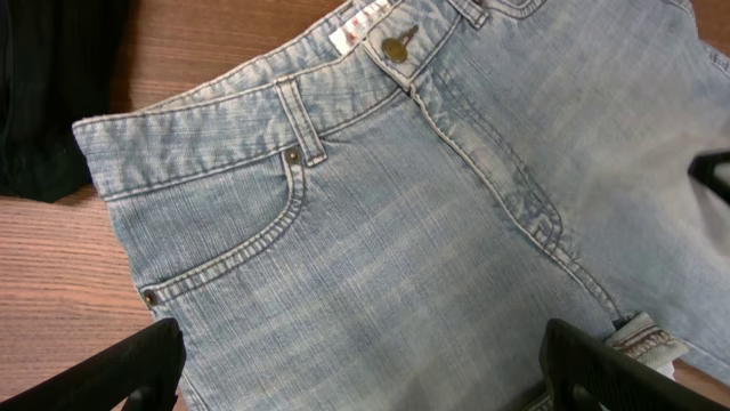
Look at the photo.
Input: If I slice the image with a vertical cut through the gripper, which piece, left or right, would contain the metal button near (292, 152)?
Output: left
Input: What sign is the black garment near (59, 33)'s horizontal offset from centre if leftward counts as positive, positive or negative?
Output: positive
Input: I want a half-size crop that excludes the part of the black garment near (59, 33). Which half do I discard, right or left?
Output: left
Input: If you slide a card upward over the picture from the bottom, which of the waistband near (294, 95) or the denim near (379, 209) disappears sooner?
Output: the denim
